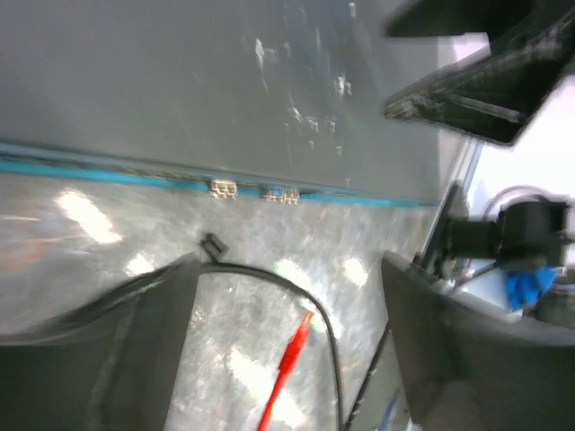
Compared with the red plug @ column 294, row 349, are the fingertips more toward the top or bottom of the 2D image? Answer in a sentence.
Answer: The fingertips are nearer the top of the 2D image than the red plug @ column 294, row 349.
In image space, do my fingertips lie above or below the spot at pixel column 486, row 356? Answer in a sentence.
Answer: In the picture, the fingertips are above the spot at pixel column 486, row 356.
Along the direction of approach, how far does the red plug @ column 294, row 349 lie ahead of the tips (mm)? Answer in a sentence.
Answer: Only counting the approach direction, the red plug @ column 294, row 349 is forward of the fingertip plane by 16 mm.
